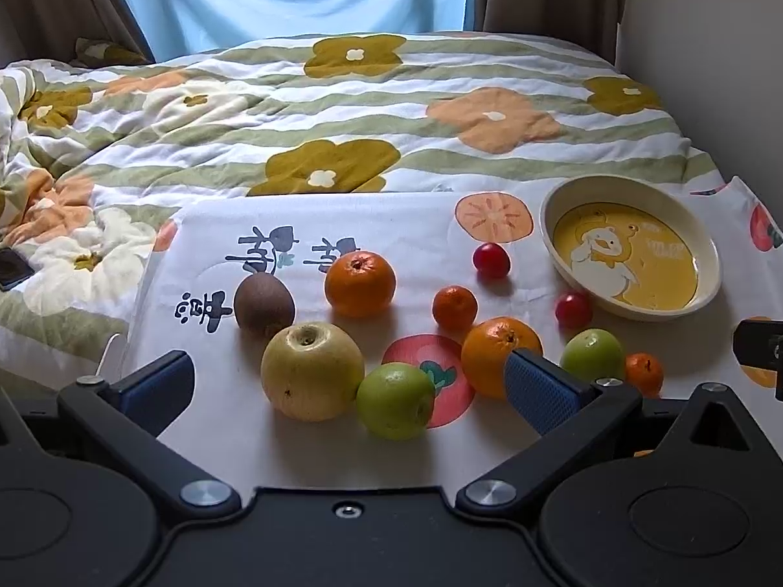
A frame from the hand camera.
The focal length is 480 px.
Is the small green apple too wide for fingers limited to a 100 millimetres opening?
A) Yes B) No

B

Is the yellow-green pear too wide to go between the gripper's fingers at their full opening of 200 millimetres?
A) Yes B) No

B

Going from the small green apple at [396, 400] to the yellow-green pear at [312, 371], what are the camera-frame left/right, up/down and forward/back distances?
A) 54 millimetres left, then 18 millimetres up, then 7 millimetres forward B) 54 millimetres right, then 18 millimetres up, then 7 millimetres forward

A

